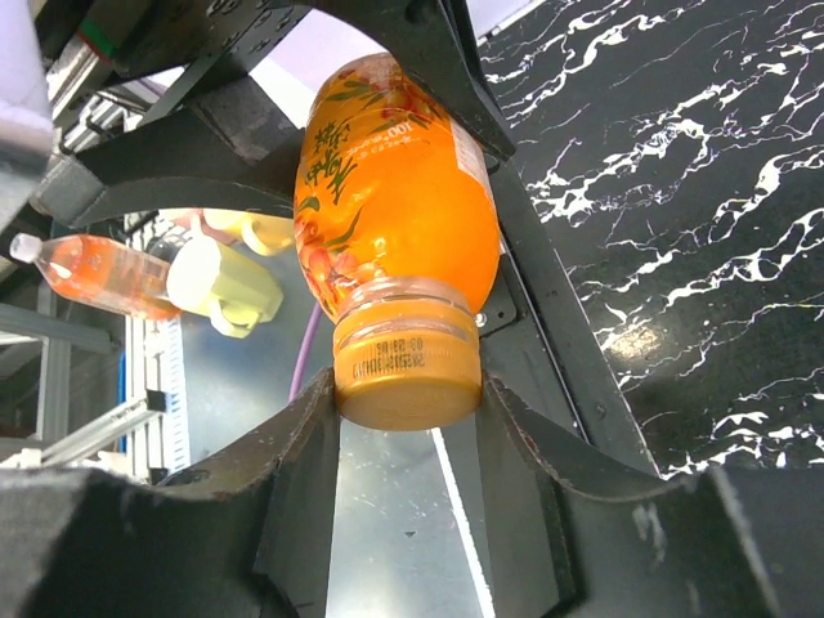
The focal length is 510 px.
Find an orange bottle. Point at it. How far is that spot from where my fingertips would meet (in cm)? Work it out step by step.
Where the fingertips would meet: at (411, 380), depth ≈ 14.9 cm
Orange bottle: at (399, 241), depth ≈ 13.5 cm
Forward = object depth - fingertip depth = 13.5 - 14.9 = -1.4 cm
Right of the fingertips ≈ -0.3 cm
Down from the fingertips ≈ -3.9 cm
Total distance = √(forward² + right² + down²) = √((-1.4)² + (-0.3)² + (-3.9)²) = 4.2 cm
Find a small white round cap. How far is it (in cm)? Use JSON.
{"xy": [27, 245], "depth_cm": 58.5}
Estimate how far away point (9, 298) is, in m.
2.33
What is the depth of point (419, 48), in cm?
12.9
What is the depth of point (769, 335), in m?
0.37
